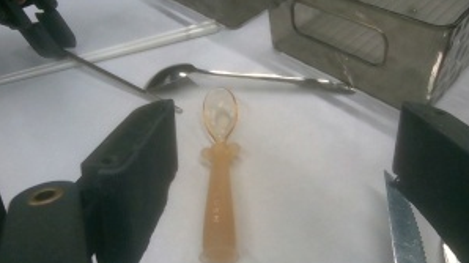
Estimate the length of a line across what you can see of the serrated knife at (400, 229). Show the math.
Physical size: about 1.4 cm
Edge pixels: (391, 231), (418, 227)
Size in pixels = sqrt((418 - 391)^2 + (231 - 227)^2) = 27 px
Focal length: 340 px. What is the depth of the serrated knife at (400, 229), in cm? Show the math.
Distance = focal length * physical size / size in pixels = 340 * 1.4 / 27 = 17.6 cm
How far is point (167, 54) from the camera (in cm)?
34.4
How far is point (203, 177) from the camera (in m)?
0.23
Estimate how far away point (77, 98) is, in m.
0.31
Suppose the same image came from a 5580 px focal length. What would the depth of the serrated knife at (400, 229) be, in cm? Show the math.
Distance = focal length * physical size / size in pixels = 5580 * 1.4 / 27 = 289.3 cm
